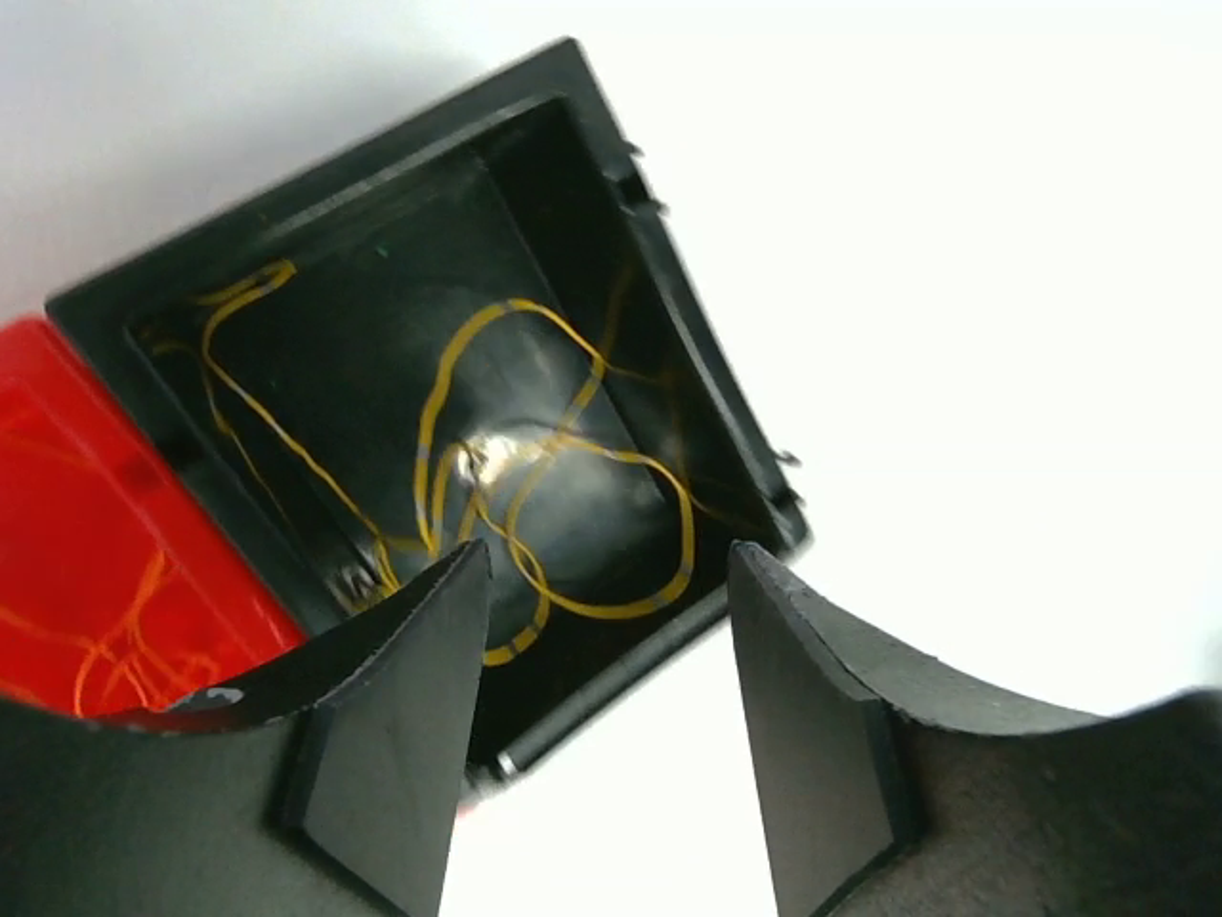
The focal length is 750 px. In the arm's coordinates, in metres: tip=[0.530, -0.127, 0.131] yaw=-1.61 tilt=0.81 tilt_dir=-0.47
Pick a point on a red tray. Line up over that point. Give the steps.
Red tray: pixel (134, 606)
Where the gripper would land: (480, 473)
Offset right in the image ≈ -0.102 m
Offset up in the image ≈ -0.031 m
Image right, in the arm's axes = (cos(yaw), sin(yaw)) = (cos(-1.61), sin(-1.61)) = (-0.039, -0.999)
Image up, in the arm's axes = (-sin(yaw), cos(yaw)) = (0.999, -0.039)
Move = offset right × image right + offset up × image up = -0.102 × (-0.039, -0.999) + (-0.031) × (0.999, -0.039) = (-0.027, 0.103) m
New position = tip + move = (0.530, -0.127) + (-0.027, 0.103) = (0.503, -0.024) m
Distance to move = √((-0.027)² + 0.103²) = 0.106 m
Lined up before moving (within 0.02 m)? 0.106 ≥ 0.02, so no
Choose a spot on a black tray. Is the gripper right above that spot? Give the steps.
Black tray: pixel (510, 191)
Where the gripper would land: (480, 473)
Offset right in the image ≈ 0.010 m
Offset up in the image ≈ 0.088 m
Image right, in the arm's axes = (cos(yaw), sin(yaw)) = (cos(-1.61), sin(-1.61)) = (-0.039, -0.999)
Image up, in the arm's axes = (-sin(yaw), cos(yaw)) = (0.999, -0.039)
Move = offset right × image right + offset up × image up = 0.010 × (-0.039, -0.999) + 0.088 × (0.999, -0.039) = (0.088, -0.013) m
New position = tip + move = (0.530, -0.127) + (0.088, -0.013) = (0.618, -0.140) m
Distance to move = √(0.088² + (-0.013)²) = 0.089 m
Lined up (within 0.02 m)? 0.089 ≥ 0.02, so no
